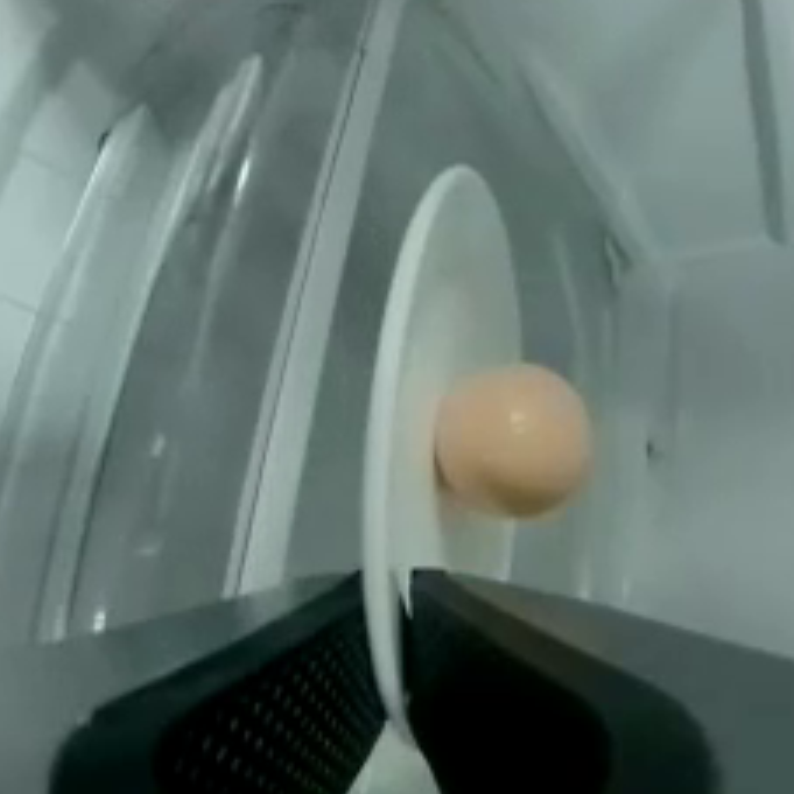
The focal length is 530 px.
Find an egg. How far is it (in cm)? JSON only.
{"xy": [512, 428], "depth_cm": 12.8}
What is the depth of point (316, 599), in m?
0.093
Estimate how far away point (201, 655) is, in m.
0.068
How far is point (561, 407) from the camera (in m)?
0.130
